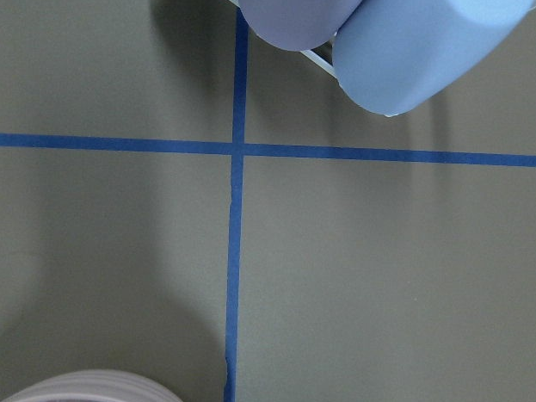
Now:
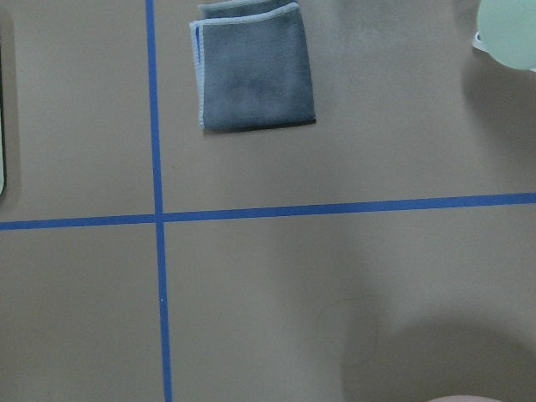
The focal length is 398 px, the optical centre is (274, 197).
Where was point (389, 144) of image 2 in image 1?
[54, 61]
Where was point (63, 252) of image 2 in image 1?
out of view
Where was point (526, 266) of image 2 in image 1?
[201, 223]
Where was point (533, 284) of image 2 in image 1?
[206, 244]
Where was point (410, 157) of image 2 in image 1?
[80, 83]
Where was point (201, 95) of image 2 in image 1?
out of view
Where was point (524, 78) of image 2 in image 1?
[218, 8]
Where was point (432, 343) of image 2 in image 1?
[90, 307]
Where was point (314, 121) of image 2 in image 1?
out of view
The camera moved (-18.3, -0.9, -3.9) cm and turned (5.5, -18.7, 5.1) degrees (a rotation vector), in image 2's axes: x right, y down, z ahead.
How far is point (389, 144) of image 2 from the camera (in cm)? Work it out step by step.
Same point in image 1: (54, 61)
Lens distortion: small
Corrected for the turn = (54, 61) rotated by (-5.5, 18.7, -5.1) degrees = (197, 127)
Disparity in x = 197 - 389 = -192 px
Pixels from centre = 197 - 274 = -77 px
Depth = (focal length × move right - pixels from centre × move ahead) / disparity = (398 × (-18.3) - (-77) × (-3.9)) / (-192) = (-7283.4 - 300.3) / (-192) = -7583.7 / (-192) = 39.5 cm
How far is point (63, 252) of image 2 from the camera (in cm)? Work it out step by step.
Same point in image 1: out of view, so can't triangulate
Estimated depth ≈ 47.9 cm
